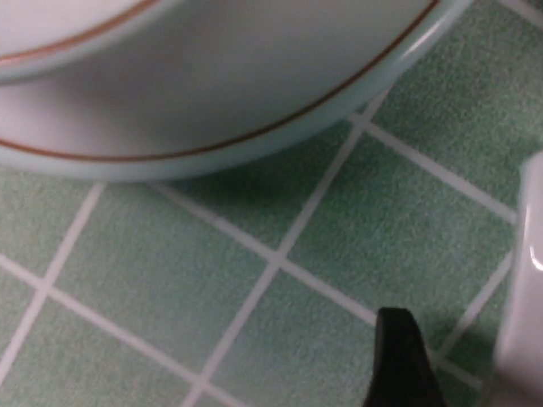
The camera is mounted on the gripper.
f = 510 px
Query: How far off is point column 504, row 86 from whoever took this picture? In centimeters, please.
Result: 11.7 cm
Query: Tell me the distance from the camera to point column 531, row 341. In centimeters, please.
Result: 11.3 cm
Query: What is the distance between point column 151, row 105 and point column 531, row 341, measured point to point? In centimeters, please.
Result: 10.0 cm
